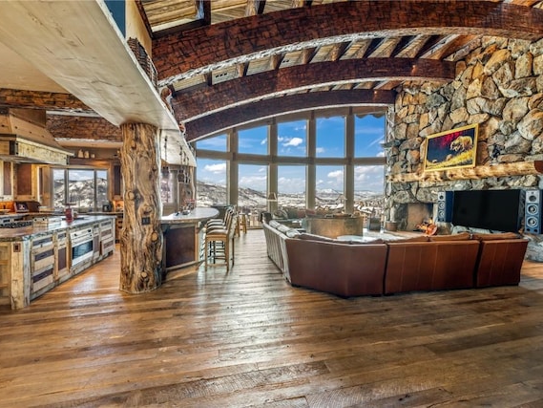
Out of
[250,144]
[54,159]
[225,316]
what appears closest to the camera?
[225,316]

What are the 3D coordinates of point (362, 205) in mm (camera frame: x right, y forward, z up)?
(4077, 11512, -83)

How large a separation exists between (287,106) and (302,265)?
552 centimetres

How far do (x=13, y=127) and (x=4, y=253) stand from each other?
1848 mm

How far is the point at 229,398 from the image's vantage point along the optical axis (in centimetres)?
174

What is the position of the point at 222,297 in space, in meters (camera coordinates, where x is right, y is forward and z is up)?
(-0.63, 3.46, -1.22)

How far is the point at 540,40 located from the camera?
15.9 ft

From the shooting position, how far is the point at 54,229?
12.3ft

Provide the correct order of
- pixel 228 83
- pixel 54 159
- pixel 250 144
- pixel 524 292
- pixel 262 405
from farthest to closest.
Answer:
1. pixel 250 144
2. pixel 228 83
3. pixel 54 159
4. pixel 524 292
5. pixel 262 405

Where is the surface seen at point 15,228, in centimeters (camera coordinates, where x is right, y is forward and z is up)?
(-346, 372, -34)

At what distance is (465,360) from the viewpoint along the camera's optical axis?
2.06 m

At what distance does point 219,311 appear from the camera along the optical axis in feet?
9.99

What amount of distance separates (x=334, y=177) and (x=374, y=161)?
1831mm

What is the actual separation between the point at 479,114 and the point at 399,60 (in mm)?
2392

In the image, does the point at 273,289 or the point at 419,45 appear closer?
the point at 273,289

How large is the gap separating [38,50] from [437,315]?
14.2 feet

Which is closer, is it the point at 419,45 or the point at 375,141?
the point at 419,45

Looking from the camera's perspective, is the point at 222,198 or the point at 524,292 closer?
the point at 524,292

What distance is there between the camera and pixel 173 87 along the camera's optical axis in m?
5.49

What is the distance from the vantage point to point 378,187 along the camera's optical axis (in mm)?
11538

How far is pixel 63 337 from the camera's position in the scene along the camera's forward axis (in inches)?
99.6

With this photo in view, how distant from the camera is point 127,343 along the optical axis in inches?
94.9

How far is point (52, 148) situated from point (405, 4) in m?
6.08
